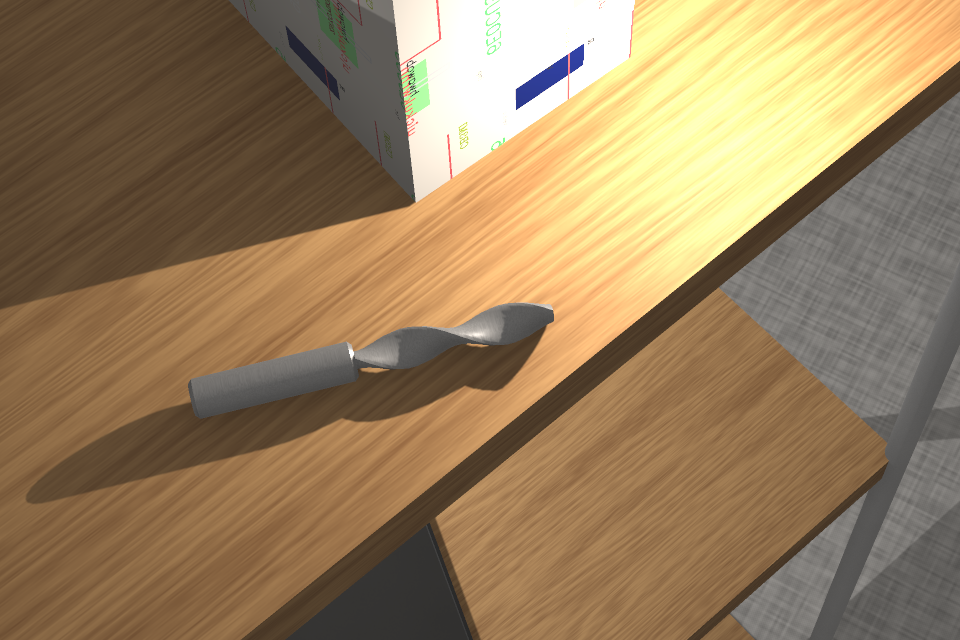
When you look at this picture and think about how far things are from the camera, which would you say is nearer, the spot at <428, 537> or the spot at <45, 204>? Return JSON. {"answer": "spot at <45, 204>"}
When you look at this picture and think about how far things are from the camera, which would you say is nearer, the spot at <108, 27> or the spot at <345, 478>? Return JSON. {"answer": "spot at <345, 478>"}
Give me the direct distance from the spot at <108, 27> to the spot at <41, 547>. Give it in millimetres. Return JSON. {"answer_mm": 138}
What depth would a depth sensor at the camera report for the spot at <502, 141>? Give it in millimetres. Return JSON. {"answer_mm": 433}
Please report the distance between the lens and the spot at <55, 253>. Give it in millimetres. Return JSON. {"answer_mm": 424}
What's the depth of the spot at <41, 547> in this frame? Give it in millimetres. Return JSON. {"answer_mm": 390}
